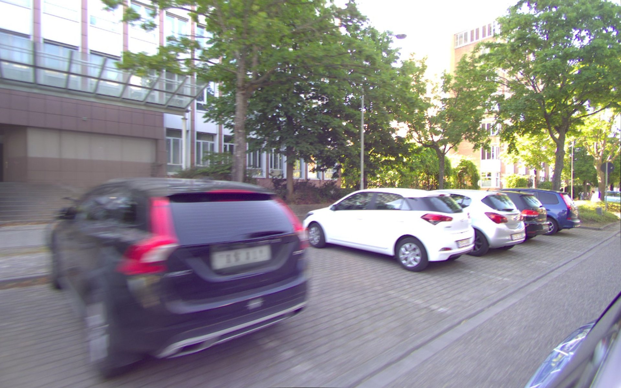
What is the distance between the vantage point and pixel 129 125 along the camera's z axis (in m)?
18.1

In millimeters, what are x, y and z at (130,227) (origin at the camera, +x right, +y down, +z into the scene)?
(-1341, 272, 2450)

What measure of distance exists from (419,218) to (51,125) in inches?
717

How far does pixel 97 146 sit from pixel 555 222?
73.2 feet

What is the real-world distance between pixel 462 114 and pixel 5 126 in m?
22.2

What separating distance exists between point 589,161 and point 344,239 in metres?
48.6

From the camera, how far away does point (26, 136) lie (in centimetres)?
1948

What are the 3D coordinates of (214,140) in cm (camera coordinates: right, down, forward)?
(-619, -323, 2168)

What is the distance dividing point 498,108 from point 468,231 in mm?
12581

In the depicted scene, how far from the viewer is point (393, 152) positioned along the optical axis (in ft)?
65.5

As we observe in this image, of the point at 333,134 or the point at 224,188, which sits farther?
the point at 333,134

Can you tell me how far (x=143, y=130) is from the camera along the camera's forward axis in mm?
18633

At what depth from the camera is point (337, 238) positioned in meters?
7.35

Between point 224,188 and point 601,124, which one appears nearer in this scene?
point 224,188

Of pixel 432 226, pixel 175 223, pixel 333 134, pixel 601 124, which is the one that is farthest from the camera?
pixel 601 124

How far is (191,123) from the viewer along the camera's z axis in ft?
67.0

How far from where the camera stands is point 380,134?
18.8 meters

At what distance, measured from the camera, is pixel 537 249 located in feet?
27.1

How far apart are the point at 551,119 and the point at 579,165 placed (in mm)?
34711

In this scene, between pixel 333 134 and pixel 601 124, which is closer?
pixel 333 134

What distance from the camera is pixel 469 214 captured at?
6.22 meters

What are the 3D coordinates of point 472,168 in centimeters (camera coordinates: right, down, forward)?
(2054, -260, 3963)

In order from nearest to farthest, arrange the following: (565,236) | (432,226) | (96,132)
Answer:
(432,226) → (565,236) → (96,132)
